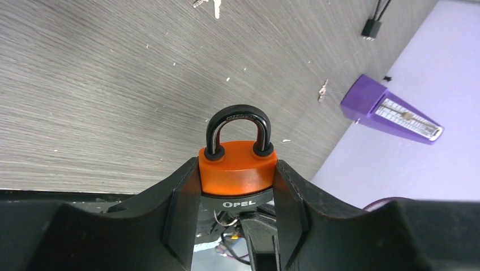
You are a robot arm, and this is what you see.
**How far should the black shackle at 240,111 move left/right, up/down and forward/back, in the camera's frame, to reach where the orange padlock at 237,163 is? Answer in cm. Use signs: + is right and down and forward.**
(-0.2, 2.6, 2.0)

**Is the orange padlock at 237,163 more than 3 cm wide? True or false?**
true

